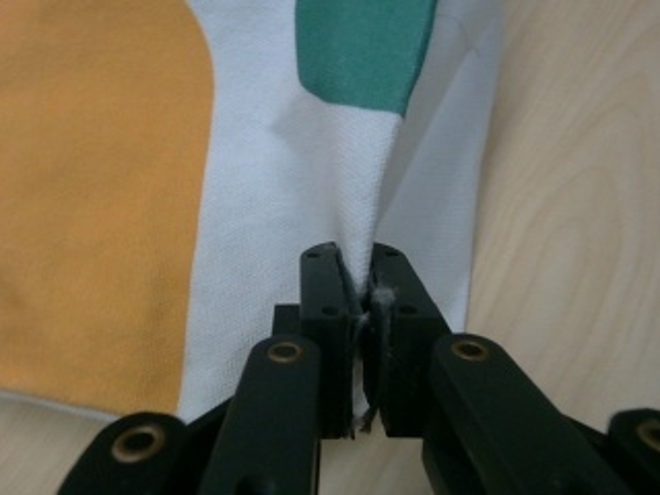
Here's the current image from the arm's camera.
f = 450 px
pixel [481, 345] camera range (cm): 7
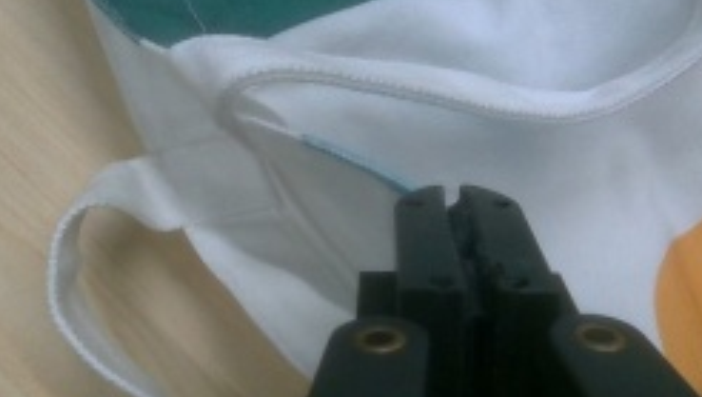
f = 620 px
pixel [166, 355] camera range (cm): 16
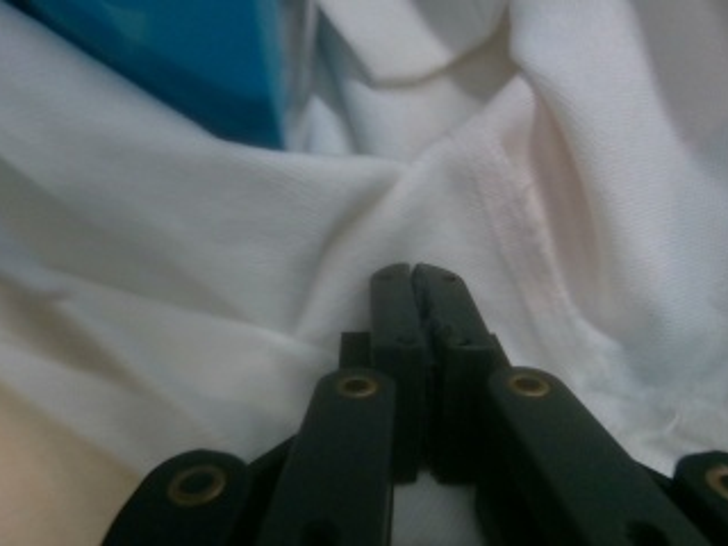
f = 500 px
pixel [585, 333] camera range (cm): 13
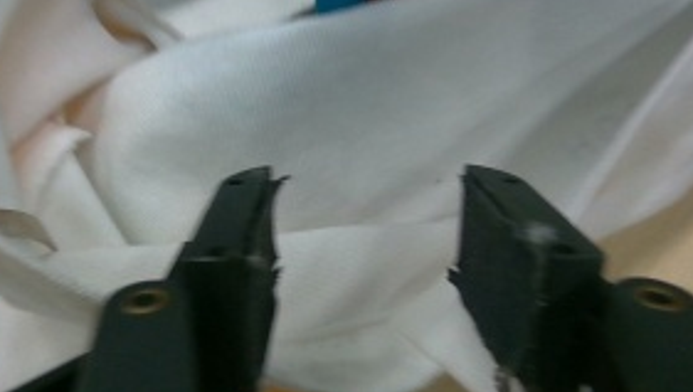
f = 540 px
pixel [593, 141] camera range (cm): 18
